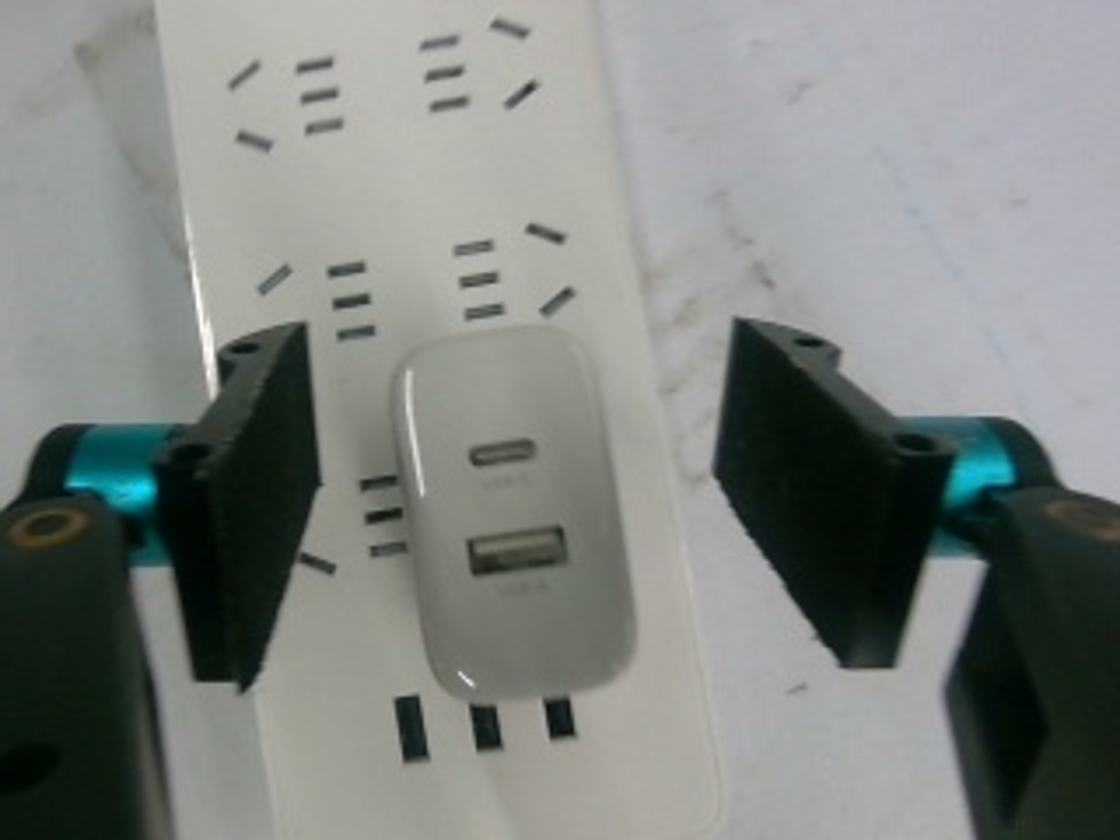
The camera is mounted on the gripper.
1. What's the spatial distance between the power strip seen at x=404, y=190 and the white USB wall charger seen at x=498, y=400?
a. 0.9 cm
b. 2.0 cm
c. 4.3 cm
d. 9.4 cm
c
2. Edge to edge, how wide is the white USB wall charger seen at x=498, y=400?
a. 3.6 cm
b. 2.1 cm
a
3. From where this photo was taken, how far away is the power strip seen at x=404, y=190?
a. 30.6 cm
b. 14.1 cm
b
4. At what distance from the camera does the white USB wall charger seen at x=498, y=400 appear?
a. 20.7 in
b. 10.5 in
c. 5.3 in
c
